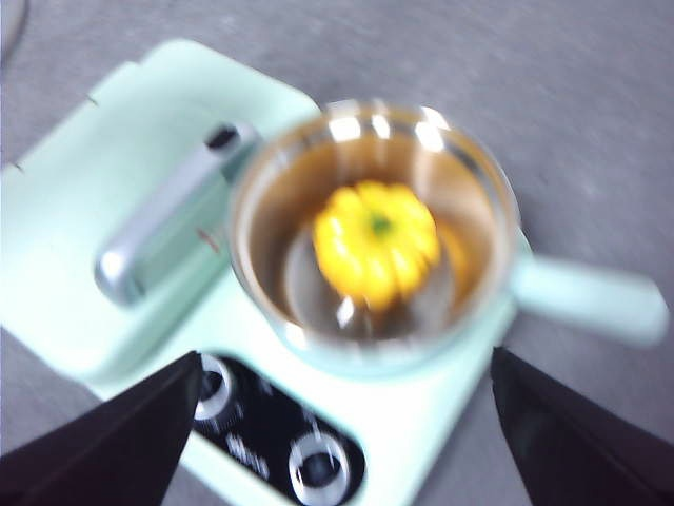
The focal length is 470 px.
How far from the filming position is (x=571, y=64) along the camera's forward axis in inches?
19.18

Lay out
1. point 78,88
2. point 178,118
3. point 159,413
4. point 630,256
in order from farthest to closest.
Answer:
1. point 78,88
2. point 630,256
3. point 178,118
4. point 159,413

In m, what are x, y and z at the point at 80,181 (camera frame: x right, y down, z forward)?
(-0.189, -0.050, 0.341)

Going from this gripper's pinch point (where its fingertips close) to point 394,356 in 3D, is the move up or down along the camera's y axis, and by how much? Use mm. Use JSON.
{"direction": "down", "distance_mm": 22}

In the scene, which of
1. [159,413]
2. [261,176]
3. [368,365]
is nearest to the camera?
[159,413]

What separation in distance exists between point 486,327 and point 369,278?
0.092m

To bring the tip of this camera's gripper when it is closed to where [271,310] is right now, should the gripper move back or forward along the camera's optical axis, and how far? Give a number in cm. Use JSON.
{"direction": "forward", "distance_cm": 11.2}

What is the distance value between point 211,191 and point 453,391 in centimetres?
19.9

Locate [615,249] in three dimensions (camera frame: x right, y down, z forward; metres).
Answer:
(0.224, -0.002, 0.395)

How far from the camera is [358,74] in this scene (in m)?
0.497

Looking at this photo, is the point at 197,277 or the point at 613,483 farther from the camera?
the point at 197,277

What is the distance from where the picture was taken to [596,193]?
0.419 m

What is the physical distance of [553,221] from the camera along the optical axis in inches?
16.09

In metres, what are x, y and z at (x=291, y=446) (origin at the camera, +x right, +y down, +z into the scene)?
(-0.032, 0.117, 0.285)

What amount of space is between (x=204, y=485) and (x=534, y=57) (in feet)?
1.623

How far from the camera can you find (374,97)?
18.99 inches

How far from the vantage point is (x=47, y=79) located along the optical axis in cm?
51.2

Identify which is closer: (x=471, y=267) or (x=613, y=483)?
(x=613, y=483)

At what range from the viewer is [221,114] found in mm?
362

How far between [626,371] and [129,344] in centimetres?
34.6

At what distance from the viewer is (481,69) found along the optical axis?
0.491 meters

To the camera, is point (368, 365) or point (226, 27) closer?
point (368, 365)

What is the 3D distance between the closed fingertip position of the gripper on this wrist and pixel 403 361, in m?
0.121

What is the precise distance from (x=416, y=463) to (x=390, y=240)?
0.132 metres

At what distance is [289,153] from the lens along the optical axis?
0.929 ft

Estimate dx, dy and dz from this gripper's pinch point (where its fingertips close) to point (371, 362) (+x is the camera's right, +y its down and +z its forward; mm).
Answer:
(12, 27, 120)

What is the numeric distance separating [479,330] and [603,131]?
0.263 m
